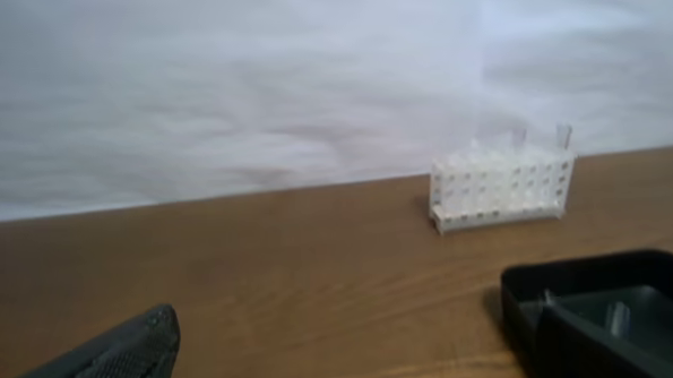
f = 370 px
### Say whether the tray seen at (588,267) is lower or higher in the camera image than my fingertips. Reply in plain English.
The tray seen at (588,267) is higher in the camera image.

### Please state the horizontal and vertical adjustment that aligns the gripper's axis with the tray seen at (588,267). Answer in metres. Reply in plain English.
Move the gripper 0.22 metres right and 0.15 metres down.

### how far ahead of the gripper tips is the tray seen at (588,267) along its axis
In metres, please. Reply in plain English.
0.23 metres forward.

